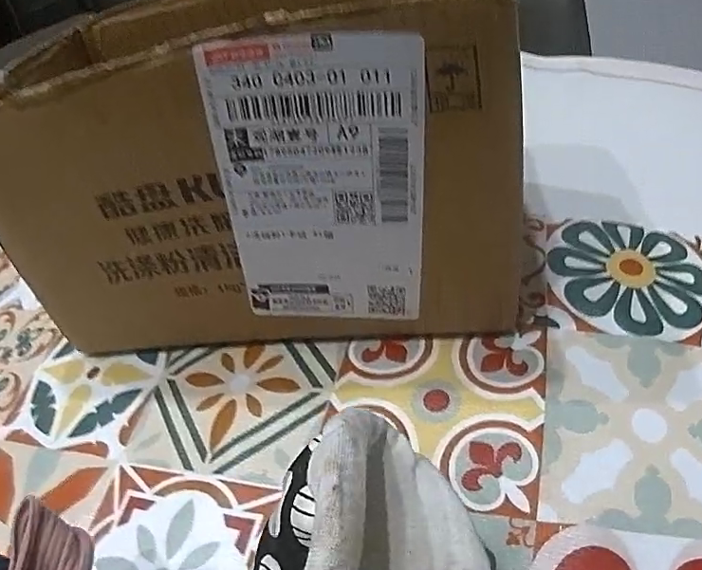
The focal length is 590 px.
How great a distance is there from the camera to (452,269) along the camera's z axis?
0.231 meters

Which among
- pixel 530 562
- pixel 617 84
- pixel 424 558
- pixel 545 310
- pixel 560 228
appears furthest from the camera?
pixel 617 84

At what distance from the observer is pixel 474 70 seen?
0.175 metres

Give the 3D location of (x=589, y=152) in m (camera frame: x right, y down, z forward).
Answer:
(0.160, -0.099, 0.373)

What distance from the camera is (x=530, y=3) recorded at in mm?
522

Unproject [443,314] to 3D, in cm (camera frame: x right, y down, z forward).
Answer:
(3.9, 1.2, 24.8)

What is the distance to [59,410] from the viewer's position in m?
0.270

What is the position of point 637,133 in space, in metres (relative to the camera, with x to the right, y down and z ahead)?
(0.209, -0.125, 0.392)

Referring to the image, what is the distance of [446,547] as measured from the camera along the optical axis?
12.3 cm

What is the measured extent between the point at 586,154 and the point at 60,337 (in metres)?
0.354

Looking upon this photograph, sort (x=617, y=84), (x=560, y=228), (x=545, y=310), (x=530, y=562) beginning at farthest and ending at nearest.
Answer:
(x=617, y=84), (x=560, y=228), (x=545, y=310), (x=530, y=562)

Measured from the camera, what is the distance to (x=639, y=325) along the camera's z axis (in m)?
0.249

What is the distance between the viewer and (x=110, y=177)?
21.2cm

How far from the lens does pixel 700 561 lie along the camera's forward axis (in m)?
0.163

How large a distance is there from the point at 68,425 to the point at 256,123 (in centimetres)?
17.5

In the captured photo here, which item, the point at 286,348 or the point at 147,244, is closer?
the point at 147,244

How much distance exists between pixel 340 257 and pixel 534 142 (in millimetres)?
224

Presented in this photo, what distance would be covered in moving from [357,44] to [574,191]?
21.2 cm

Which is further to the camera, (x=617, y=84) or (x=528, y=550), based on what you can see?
(x=617, y=84)

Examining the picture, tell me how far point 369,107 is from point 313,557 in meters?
0.140

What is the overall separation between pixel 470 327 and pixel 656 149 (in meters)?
0.239

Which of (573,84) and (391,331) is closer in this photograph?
(391,331)

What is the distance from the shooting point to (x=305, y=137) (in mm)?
197
